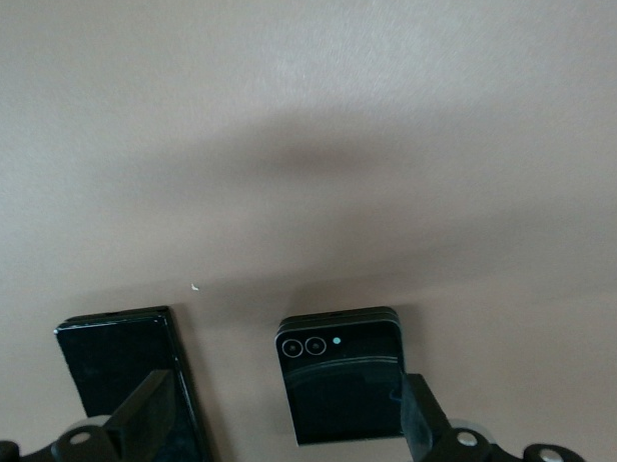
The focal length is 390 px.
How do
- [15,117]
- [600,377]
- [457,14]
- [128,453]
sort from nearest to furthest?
1. [128,453]
2. [457,14]
3. [15,117]
4. [600,377]

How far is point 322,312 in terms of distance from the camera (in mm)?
227

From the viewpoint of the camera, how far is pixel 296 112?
19.4cm

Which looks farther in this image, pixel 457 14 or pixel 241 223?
pixel 241 223

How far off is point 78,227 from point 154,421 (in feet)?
0.446

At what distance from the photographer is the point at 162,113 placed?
0.651 ft

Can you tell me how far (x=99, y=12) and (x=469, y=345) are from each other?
0.862 feet

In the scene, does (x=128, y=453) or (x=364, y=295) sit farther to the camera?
(x=364, y=295)

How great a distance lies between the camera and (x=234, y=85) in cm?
19.2

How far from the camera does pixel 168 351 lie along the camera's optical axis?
23.0 cm

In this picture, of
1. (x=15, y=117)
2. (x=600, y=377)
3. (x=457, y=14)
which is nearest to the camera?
(x=457, y=14)

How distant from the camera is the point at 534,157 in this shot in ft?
0.630

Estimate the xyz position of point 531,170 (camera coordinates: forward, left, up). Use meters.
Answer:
(0.194, -0.113, 0.031)

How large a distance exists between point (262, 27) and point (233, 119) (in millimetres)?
45

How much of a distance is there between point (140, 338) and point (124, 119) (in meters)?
0.124

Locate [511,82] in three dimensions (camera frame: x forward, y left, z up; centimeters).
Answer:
(18.3, -9.6, 7.1)

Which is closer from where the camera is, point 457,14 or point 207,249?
point 457,14

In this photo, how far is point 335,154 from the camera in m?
0.199

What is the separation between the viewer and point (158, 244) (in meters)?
0.221

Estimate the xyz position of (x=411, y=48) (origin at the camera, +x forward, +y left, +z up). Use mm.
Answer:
(181, -48, 86)

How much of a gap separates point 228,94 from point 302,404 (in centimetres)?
17.8

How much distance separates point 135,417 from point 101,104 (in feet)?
0.511

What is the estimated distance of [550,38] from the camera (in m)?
0.176
